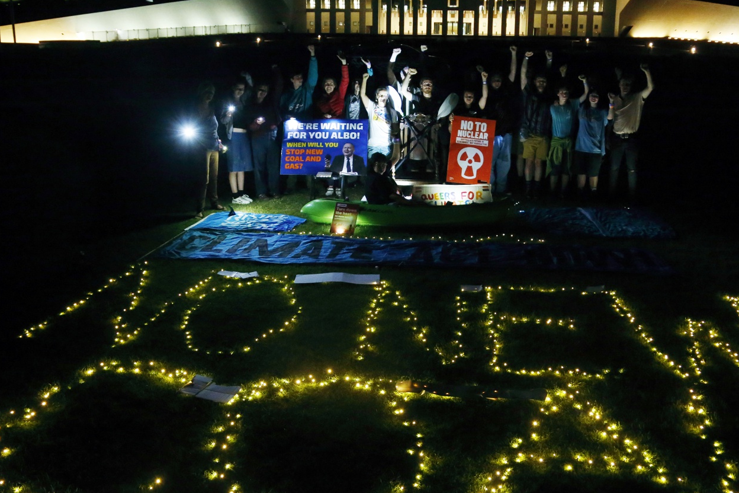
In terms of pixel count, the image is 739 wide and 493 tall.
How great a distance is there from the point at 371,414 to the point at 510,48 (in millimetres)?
7221

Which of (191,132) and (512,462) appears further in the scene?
(191,132)

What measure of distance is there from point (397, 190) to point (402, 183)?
0.64 feet

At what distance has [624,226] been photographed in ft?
30.0

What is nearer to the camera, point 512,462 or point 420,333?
point 512,462

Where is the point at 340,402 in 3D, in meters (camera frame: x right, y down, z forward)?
(-0.20, 1.07, 5.04)

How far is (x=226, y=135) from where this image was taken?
33.2ft

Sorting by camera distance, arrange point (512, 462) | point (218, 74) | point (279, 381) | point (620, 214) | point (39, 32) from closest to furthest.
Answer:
point (512, 462)
point (279, 381)
point (620, 214)
point (218, 74)
point (39, 32)

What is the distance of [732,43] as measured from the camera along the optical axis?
3036 centimetres

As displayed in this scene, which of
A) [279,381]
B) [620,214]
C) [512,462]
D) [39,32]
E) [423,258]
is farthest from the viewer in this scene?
[39,32]

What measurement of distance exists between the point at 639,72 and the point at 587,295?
14.5ft

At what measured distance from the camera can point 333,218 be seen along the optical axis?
9081mm

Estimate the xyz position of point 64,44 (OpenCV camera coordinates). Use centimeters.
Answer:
(-1087, -717, 2676)

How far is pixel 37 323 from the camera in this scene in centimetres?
640

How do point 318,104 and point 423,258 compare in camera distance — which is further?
point 318,104

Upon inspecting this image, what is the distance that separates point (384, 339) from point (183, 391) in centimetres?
169

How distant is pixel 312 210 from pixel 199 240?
1956 millimetres

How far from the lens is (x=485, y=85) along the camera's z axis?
34.2 ft

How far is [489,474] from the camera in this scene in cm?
419

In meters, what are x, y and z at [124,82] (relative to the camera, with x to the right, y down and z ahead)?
(-6.93, -4.64, 21.20)

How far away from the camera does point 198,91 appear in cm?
998

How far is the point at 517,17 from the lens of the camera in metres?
40.0

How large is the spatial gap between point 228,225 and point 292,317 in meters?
3.07
